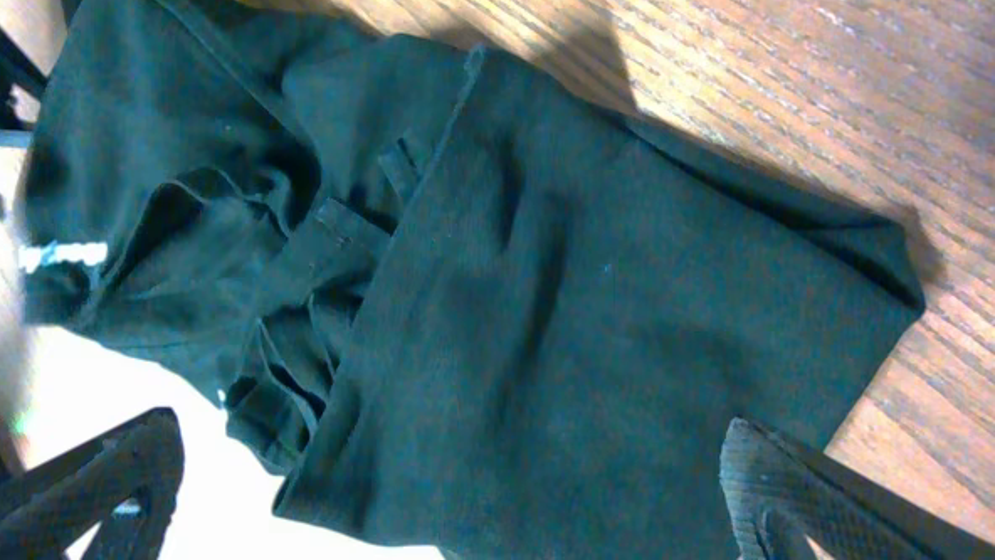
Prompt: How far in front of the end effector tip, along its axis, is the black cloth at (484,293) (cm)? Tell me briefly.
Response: 10.7 cm forward.

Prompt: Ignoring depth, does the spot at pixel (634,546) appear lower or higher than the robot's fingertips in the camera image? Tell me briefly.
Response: In the camera image, the spot at pixel (634,546) appears lower than the robot's fingertips.

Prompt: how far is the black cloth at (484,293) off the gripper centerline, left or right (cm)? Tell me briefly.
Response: Something like 1.2 cm to the right.

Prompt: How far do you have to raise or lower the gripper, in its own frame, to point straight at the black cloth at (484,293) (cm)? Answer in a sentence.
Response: It's 2.6 cm down.

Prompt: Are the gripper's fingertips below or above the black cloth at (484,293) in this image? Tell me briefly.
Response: The gripper's fingertips appear below the black cloth at (484,293) in the image.

